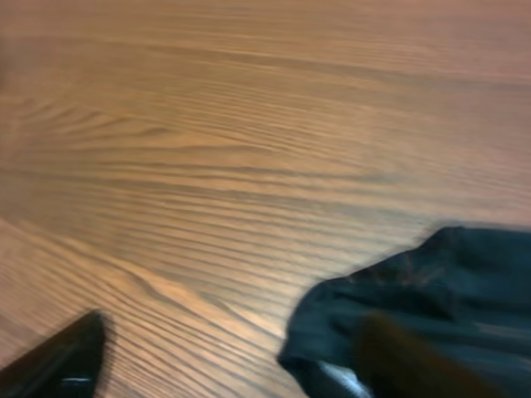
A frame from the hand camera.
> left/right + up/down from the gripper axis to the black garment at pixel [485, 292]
It's 135 mm to the right and 54 mm down in the gripper's frame.
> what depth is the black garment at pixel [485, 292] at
About 190 mm.
